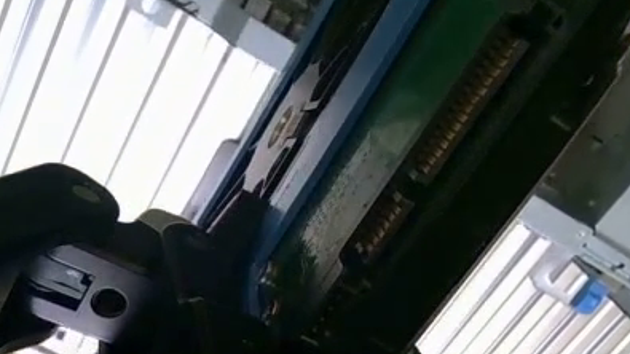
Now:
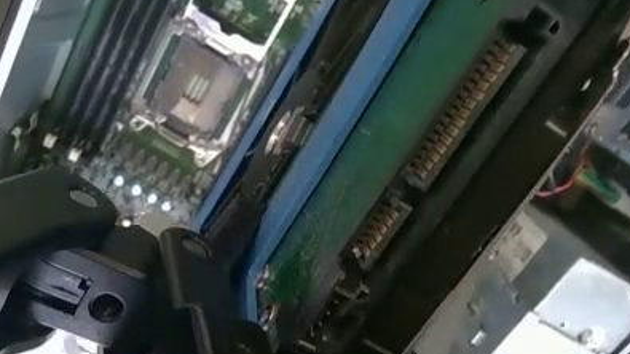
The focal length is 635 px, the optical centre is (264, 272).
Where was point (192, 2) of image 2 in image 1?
out of view
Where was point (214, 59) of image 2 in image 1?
out of view
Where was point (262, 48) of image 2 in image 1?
out of view
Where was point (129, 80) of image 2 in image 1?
out of view
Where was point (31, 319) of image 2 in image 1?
on the gripper
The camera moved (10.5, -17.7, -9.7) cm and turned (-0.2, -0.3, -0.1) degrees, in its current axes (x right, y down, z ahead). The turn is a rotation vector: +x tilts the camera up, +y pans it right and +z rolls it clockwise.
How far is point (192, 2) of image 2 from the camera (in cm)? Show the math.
Same point in image 1: out of view, so can't triangulate
Depth ~ 45.3 cm
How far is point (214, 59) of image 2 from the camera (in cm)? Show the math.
Same point in image 1: out of view, so can't triangulate
Depth ~ 46.8 cm
